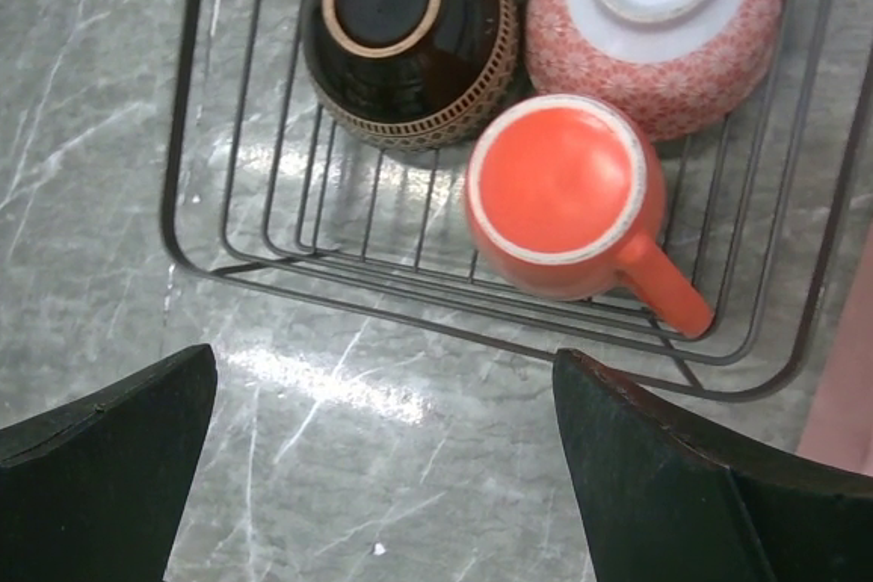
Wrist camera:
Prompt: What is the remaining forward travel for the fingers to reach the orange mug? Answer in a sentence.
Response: Only counting the approach direction, the orange mug is forward of the fingertip plane by 7.1 cm.

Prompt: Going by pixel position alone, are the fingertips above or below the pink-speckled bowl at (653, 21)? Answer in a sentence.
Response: In the camera image, the fingertips are below the pink-speckled bowl at (653, 21).

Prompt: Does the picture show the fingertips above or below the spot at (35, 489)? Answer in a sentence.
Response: In the picture, the fingertips are above the spot at (35, 489).

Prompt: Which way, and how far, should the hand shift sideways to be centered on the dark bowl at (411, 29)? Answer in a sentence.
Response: Measured left/right from the fingertips, the dark bowl at (411, 29) sits 0.8 cm right.

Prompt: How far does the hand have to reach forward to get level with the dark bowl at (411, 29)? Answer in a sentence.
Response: The along-axis distance from the fingertips to the dark bowl at (411, 29) works out to 16.5 cm.

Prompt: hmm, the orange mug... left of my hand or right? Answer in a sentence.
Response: Horizontally, the orange mug is offset from the gripper to the right.

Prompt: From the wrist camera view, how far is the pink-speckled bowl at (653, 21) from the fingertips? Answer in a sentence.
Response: The separation between the fingertips and the pink-speckled bowl at (653, 21) measures 17.8 cm.

